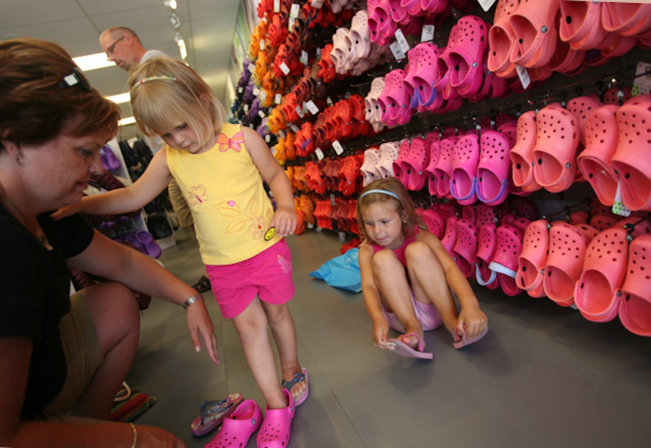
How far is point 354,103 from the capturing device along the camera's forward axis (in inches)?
106

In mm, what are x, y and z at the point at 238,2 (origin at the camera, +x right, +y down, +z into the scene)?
(-1463, -3710, 6055)

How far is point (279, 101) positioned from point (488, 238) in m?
3.22

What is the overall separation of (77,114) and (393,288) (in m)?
1.22

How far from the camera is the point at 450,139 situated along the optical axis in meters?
1.78

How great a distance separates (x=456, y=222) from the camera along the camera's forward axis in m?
1.93

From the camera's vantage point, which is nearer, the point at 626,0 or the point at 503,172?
the point at 626,0

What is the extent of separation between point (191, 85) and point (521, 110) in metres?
1.51

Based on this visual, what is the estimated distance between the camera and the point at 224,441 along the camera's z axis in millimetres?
1229

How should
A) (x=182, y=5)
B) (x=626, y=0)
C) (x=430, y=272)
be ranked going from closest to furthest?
(x=626, y=0), (x=430, y=272), (x=182, y=5)

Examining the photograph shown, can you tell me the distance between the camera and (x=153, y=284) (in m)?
1.31

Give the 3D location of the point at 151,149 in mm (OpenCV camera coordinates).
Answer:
(-3336, -1426, 6895)

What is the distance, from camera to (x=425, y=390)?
1.29 meters

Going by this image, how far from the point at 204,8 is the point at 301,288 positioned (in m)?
5.45

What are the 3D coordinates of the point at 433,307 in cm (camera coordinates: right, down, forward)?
(48, 37, 159)

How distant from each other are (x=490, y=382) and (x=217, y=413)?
101 centimetres

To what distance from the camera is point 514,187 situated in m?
1.54

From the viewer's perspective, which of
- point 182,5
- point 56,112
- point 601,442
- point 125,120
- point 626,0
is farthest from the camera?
point 125,120

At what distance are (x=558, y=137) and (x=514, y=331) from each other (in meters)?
0.79

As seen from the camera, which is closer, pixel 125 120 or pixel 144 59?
pixel 144 59

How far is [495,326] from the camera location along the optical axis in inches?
61.7

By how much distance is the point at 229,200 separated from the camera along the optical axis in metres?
1.33

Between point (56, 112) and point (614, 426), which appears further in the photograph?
point (614, 426)
